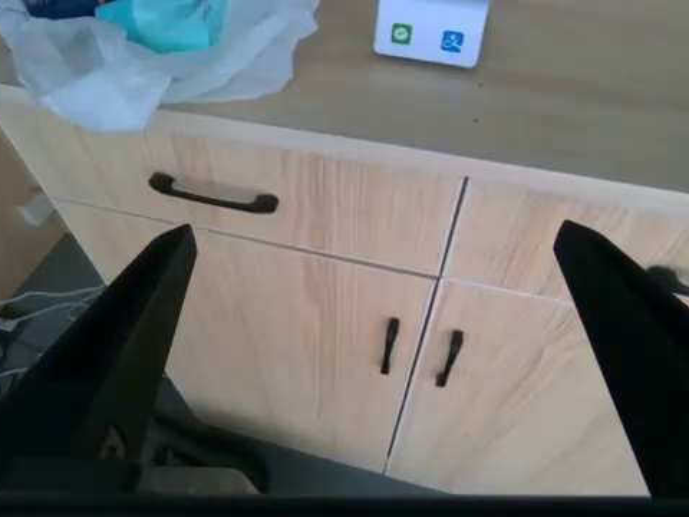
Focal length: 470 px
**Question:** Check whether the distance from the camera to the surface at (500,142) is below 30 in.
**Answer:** yes

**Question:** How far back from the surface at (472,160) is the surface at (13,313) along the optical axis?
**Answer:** 42.3 in, approximately.

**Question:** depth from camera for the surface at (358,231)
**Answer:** 16.8 in or so.

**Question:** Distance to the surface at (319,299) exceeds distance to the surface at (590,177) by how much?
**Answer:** Around 7.2 in, I think.

